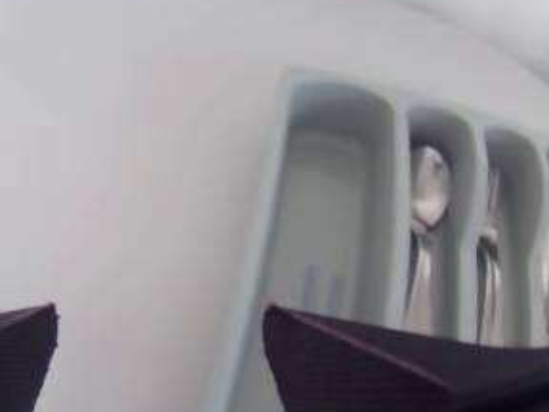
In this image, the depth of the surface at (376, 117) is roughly 0.306 meters.
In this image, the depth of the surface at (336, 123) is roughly 0.327 meters.
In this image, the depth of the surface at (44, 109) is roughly 0.329 meters.
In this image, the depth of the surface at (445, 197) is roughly 0.304 meters.
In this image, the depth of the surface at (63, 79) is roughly 0.350 meters.
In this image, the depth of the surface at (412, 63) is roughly 0.410 meters.
